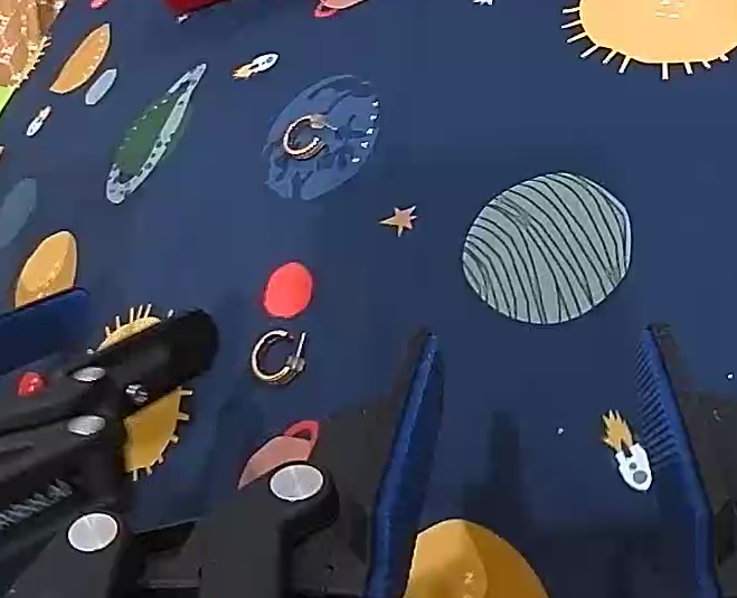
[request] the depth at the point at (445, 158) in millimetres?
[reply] 218 mm
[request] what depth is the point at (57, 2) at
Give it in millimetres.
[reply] 505 mm
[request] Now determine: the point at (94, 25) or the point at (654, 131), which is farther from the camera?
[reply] the point at (94, 25)
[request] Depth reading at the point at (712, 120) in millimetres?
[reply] 176 mm
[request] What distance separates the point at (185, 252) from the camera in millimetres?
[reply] 261 mm
